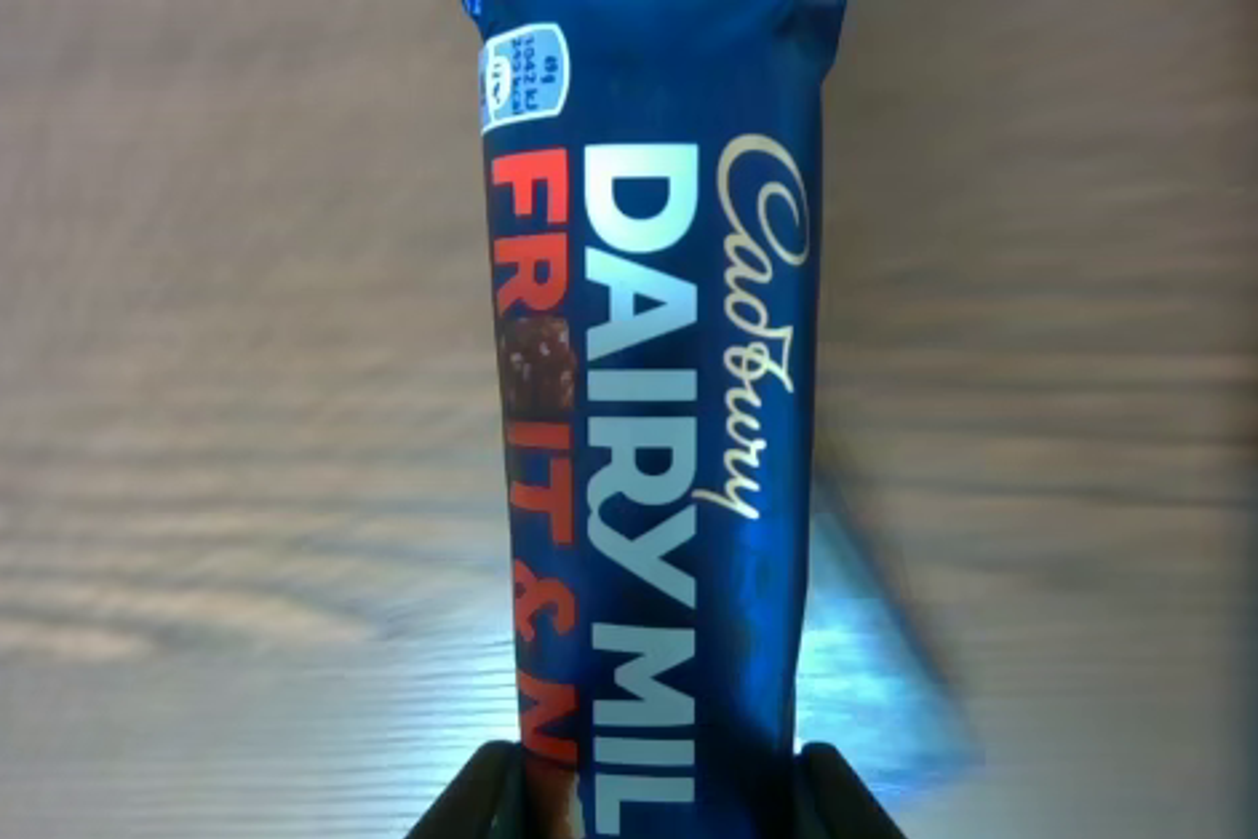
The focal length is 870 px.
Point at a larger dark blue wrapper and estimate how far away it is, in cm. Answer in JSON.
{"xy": [653, 97], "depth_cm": 7.3}
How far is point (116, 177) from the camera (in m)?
0.21
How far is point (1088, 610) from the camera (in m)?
0.20
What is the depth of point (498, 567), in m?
0.21
